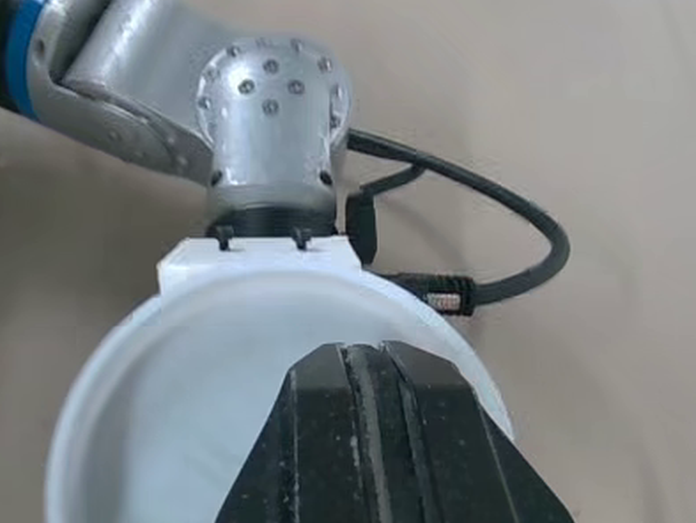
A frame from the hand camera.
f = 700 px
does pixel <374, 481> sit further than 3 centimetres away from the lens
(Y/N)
Y
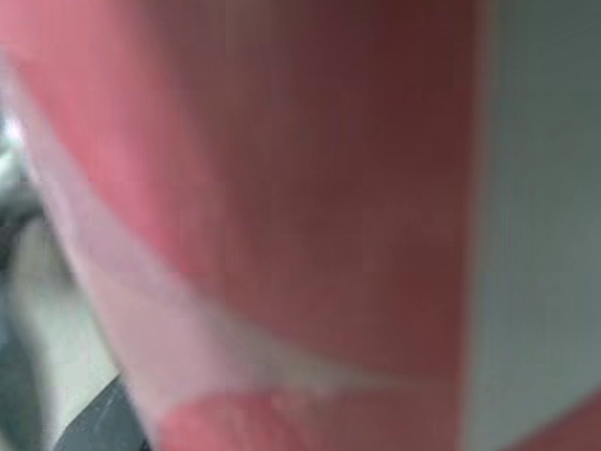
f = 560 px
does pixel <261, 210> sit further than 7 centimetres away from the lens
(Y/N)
N
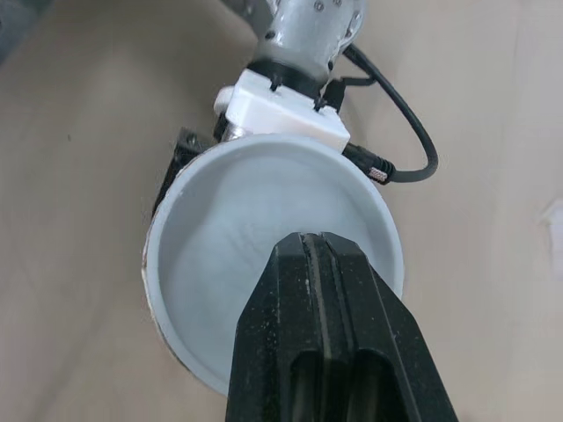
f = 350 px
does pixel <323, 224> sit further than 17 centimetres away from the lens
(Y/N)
N
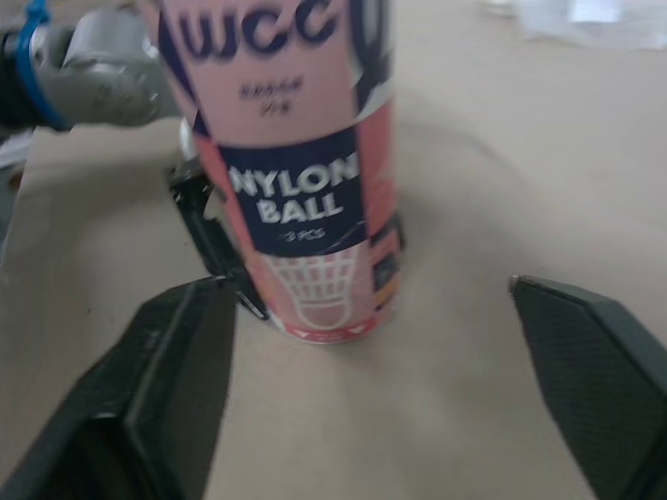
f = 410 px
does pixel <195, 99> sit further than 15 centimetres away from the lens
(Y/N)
N
